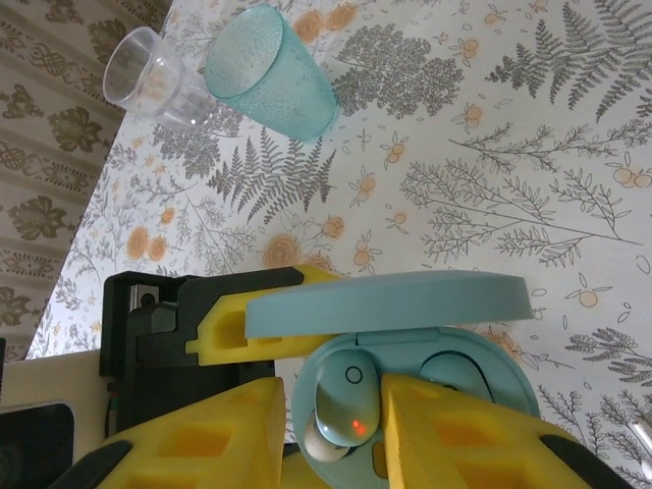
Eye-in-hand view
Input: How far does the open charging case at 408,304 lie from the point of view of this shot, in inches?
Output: 2.6 in.
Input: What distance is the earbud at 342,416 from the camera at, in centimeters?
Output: 9.1 cm.
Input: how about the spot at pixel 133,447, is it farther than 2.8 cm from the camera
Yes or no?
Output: Yes.
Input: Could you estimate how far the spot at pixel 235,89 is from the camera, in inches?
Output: 12.6 in.
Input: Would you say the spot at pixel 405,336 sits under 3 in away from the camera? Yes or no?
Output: No.
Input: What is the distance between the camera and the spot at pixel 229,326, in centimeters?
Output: 11.6 cm.
